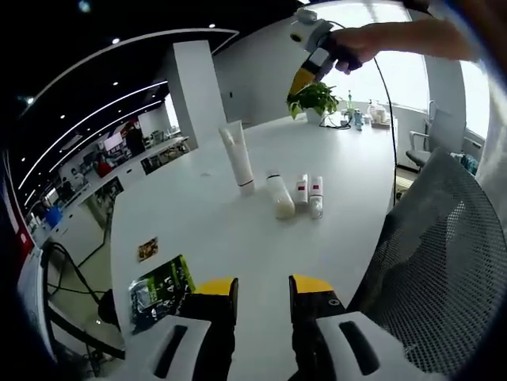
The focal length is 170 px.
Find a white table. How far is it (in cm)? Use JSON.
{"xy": [214, 230], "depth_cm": 34.2}
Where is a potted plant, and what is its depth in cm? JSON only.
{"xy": [314, 96], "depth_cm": 93.9}
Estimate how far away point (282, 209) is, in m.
0.32
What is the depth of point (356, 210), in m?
0.30
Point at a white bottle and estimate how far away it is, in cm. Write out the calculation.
Position in the image: (279, 198)
Edges: (270, 198), (288, 192)
Apparent size = √((288 - 270)² + (198 - 192)²) = 19 px
Physical size ≈ 3.9 cm
Depth = focal length · physical size / apparent size = 170 · 3.9 / 19 = 34.9 cm
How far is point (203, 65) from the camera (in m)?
2.07
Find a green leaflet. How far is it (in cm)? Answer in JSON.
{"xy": [154, 287], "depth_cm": 22.9}
